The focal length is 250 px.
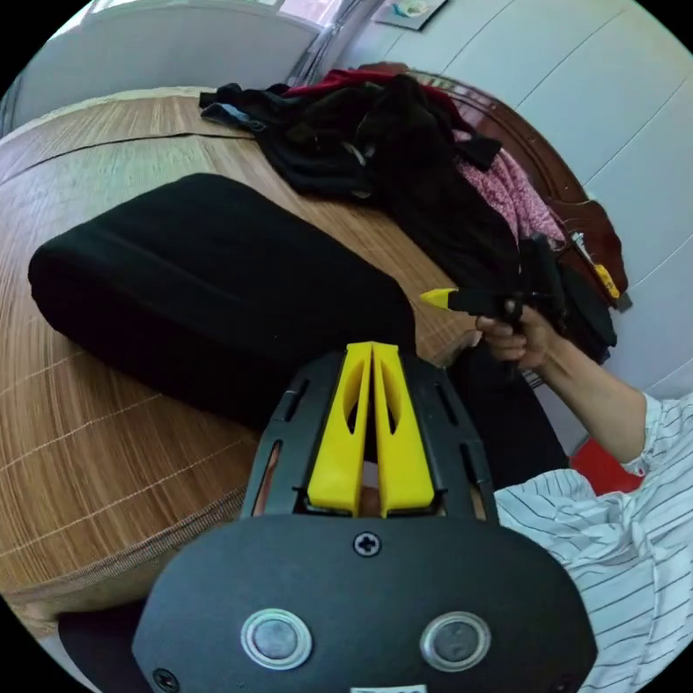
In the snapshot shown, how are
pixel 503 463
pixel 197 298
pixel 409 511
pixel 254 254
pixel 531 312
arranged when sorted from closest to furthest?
pixel 409 511, pixel 197 298, pixel 254 254, pixel 531 312, pixel 503 463

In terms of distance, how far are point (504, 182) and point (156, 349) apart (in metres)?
0.879

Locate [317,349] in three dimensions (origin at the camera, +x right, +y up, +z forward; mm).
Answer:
(-21, -2, 179)

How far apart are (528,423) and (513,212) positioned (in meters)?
0.586

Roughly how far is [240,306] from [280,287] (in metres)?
0.037

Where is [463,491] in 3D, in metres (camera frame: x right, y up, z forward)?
(0.032, -0.041, 0.058)

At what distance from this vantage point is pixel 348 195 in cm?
52.6

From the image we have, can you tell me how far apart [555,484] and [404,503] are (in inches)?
13.90

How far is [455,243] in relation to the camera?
558 mm

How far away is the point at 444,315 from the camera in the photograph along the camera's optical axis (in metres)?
0.447

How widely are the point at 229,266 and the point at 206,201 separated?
104 mm

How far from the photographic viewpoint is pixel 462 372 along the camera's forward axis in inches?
16.78

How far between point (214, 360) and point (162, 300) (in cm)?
5.3

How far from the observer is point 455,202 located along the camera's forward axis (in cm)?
54.8

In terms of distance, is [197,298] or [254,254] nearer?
[197,298]

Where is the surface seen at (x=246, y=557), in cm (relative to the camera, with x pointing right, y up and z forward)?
(-2.4, -4.7, 4.2)

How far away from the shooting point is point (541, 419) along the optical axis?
0.327 meters

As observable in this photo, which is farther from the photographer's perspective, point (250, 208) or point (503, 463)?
point (503, 463)

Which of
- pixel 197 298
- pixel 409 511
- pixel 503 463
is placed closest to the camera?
pixel 409 511

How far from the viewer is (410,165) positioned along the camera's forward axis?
1.679 feet

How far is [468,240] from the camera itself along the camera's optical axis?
0.551m

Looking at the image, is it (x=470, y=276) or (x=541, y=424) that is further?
(x=470, y=276)

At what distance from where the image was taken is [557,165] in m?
0.729
